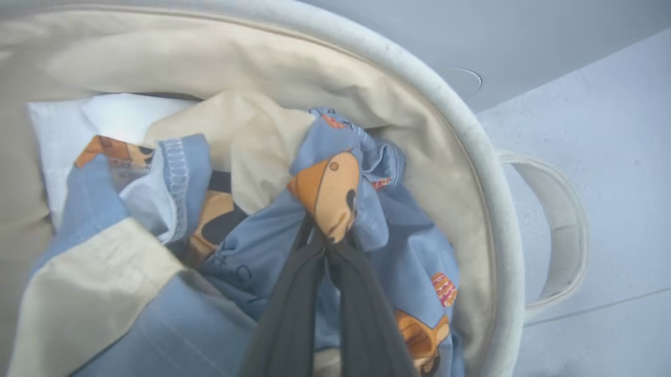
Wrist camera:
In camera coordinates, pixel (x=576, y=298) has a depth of 17.2 inches.
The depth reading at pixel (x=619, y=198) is 19.6 inches.
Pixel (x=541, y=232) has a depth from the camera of 17.1 inches.
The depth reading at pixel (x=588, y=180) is 18.9 inches.
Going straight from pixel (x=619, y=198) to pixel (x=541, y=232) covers 9.5 inches.
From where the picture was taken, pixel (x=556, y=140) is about 18.1 inches away.
